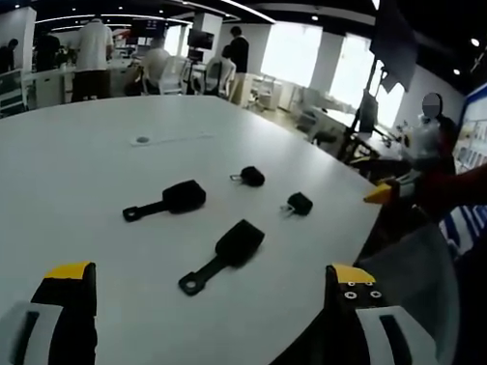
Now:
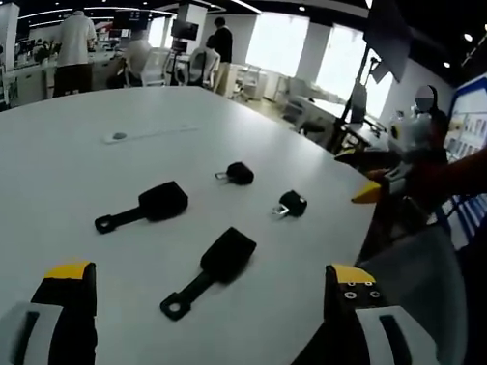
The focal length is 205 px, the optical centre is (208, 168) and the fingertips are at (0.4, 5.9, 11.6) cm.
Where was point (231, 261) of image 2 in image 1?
[241, 247]
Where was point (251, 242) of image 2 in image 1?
[260, 233]
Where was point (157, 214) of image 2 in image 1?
[178, 207]
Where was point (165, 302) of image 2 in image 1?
[183, 280]
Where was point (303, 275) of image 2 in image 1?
[307, 266]
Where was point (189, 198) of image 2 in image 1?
[207, 194]
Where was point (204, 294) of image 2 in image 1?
[217, 275]
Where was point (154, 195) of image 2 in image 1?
[175, 191]
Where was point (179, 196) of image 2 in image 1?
[198, 192]
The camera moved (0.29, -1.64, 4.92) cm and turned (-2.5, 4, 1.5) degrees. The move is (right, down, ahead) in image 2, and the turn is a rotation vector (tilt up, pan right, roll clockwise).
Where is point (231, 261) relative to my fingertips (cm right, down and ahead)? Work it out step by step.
Match in image 1: (241, 247)
Lens distortion: too large to triangulate
Estimated depth ≈ 24.3 cm
Right of the camera ≈ 2.8 cm
Down from the camera ≈ 11.8 cm
From the fingertips = (right, down, depth) - fingertips = (2.8, 11.8, 24.3) - (0.4, 5.9, 11.6) = (2.4, 5.9, 12.7) cm
Between the fingers? no
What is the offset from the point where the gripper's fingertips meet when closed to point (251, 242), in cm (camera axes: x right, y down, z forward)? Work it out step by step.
Match in image 1: (260, 233)
Lens distortion: small
Without the rotation = (260, 233) rotated by (2.5, -4, -1.5) degrees = (246, 221)
Parallax in y = 221 - 242 = -21 px
Pixels from centre = 221 - 168 = 53 px
Depth = (focal length * move down - pixels from centre * move ahead) / parallax = (205 * (-1.64) - 53 * 4.92) / (-21) = (-336.2 - 260.76) / (-21) = -596.96 / (-21) = 28.4 cm
Right of the camera ≈ 6.3 cm
Down from the camera ≈ 10.9 cm
From the fingertips = (right, down, depth) - fingertips = (6.3, 10.9, 28.4) - (0.4, 5.9, 11.6) = (5.9, 5.0, 16.8) cm
Between the fingers? no
